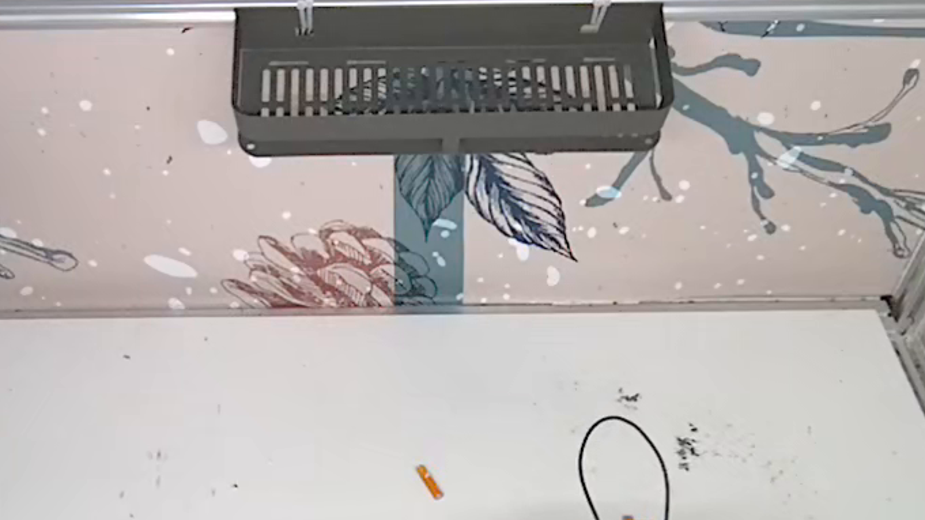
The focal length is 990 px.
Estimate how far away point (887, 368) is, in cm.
119.6
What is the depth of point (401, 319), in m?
1.299
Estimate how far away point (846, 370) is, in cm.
118.7
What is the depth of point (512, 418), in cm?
113.7
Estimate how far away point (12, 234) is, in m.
1.216
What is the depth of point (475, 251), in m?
1.243
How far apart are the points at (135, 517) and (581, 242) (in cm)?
62.9
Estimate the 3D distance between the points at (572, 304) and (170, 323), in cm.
52.5
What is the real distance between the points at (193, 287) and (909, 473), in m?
0.875
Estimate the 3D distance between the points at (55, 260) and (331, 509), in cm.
49.8
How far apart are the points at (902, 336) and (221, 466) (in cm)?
88.4
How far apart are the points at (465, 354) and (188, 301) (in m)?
0.374
